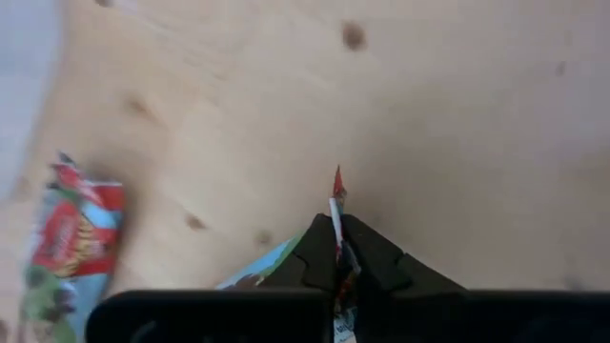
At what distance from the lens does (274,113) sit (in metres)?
0.119

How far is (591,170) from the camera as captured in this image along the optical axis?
93mm

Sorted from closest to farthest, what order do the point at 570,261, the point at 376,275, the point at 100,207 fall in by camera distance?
the point at 376,275 < the point at 570,261 < the point at 100,207

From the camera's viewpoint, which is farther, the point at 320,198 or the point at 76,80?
the point at 76,80

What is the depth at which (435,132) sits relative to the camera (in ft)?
0.341

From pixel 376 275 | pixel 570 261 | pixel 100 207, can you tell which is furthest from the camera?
pixel 100 207

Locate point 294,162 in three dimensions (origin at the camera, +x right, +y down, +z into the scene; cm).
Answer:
(-0.5, -0.4, 12.1)

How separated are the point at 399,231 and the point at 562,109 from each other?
0.063 m

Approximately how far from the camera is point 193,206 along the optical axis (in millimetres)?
138

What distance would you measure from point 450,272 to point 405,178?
1.49 inches

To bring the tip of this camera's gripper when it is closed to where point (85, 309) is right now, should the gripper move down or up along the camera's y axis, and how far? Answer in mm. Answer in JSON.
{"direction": "down", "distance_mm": 47}

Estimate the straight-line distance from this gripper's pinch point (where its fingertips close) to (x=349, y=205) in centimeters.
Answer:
1.2

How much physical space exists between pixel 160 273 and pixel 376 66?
13.5 centimetres

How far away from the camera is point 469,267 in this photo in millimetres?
108

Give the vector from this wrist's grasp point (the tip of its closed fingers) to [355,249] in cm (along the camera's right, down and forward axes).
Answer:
(0.2, 0.1, -2.9)

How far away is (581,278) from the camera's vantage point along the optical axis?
9.9 cm

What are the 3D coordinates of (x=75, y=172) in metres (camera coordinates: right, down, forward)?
(-0.101, 0.000, 0.134)

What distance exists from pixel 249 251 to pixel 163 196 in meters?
0.047

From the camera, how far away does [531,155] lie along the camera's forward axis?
0.097 m

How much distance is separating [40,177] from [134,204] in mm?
62

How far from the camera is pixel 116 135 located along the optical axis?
0.470ft

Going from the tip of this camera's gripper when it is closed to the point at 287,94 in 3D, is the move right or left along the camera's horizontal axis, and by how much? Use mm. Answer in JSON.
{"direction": "left", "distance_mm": 18}

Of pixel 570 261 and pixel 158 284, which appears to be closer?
pixel 570 261

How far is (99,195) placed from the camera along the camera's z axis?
0.433ft

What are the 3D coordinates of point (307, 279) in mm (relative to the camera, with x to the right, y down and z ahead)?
(0, 21, 62)
